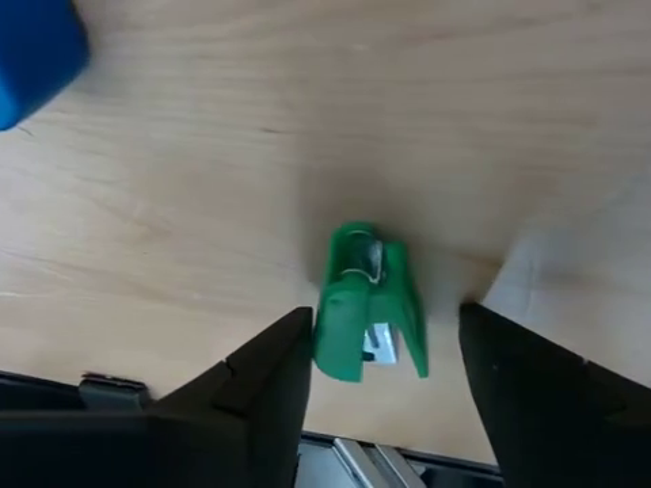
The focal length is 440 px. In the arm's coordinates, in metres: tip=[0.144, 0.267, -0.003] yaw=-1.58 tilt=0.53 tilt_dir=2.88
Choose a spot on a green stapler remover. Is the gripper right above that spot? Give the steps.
Green stapler remover: pixel (369, 323)
Spot straight below the gripper: (386, 320)
Error right in the image ≈ -0.004 m
Error up in the image ≈ 0.016 m
Image right, in the arm's axes = (cos(yaw), sin(yaw)) = (cos(-1.58), sin(-1.58)) = (-0.009, -1.000)
Image up, in the arm's axes = (-sin(yaw), cos(yaw)) = (1.000, -0.009)
Move = error right · image right + error up · image up = -0.004 · (-0.009, -1.000) + 0.016 · (1.000, -0.009) = (0.016, 0.004) m
Goal = tip + move = (0.144, 0.267) + (0.016, 0.004) = (0.160, 0.271) m
Length of the move = √(0.016² + 0.004²) = 0.016 m
Lined up (within 0.02 m)? 0.016 < 0.02, so yes
